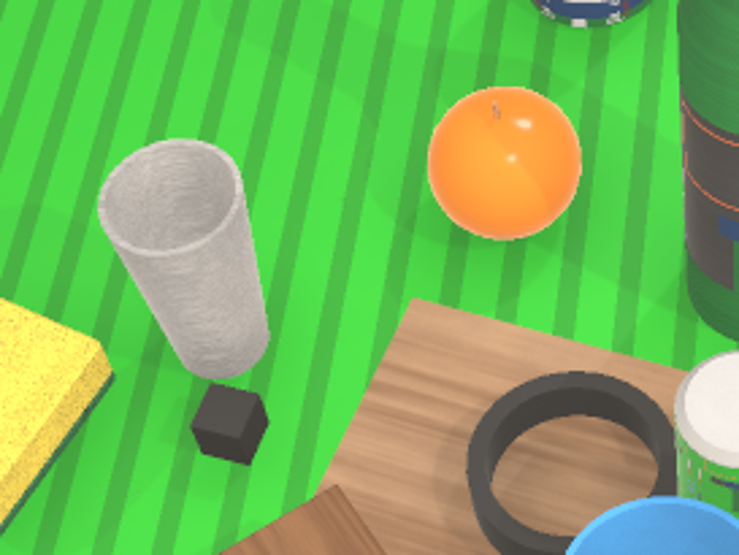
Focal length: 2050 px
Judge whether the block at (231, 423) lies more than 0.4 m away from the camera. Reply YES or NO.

YES

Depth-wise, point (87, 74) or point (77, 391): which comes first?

point (77, 391)

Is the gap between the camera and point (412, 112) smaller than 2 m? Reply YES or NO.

YES

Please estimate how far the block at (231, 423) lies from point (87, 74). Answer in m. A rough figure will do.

0.27

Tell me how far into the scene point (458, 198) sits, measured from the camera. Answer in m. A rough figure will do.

0.97

